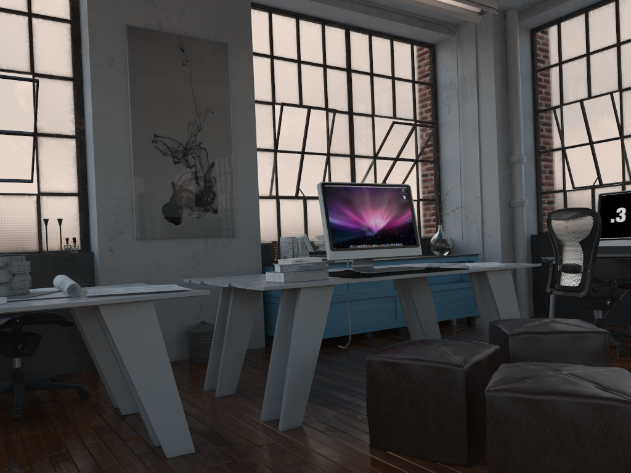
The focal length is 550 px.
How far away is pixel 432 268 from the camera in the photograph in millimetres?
3407

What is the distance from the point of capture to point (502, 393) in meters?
1.74

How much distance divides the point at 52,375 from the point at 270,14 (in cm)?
373

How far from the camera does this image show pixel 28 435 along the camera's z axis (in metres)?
2.67

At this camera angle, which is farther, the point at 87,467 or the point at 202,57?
the point at 202,57

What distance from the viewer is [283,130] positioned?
5220mm

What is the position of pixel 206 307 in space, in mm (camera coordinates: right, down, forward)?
(-899, 457, 4514)

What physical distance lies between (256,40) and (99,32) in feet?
5.05

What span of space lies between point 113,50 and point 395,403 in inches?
134

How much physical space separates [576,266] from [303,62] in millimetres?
3164

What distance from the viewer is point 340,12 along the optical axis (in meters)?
5.39

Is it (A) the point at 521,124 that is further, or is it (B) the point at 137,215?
(A) the point at 521,124

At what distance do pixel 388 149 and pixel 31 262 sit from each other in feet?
12.0

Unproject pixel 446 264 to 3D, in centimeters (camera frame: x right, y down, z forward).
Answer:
(97, 9, 403)

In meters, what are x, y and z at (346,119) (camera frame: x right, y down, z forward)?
(0.33, -1.39, 5.72)

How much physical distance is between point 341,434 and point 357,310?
2363 millimetres

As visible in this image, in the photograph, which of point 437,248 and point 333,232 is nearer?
point 333,232

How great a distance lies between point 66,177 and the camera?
13.9 ft

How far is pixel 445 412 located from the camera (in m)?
2.12

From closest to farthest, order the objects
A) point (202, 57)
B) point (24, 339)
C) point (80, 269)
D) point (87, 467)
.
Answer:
1. point (87, 467)
2. point (24, 339)
3. point (80, 269)
4. point (202, 57)

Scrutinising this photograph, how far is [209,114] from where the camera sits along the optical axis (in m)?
4.53

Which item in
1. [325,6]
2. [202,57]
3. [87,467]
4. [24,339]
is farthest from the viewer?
[325,6]

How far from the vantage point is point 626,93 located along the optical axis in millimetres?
5248
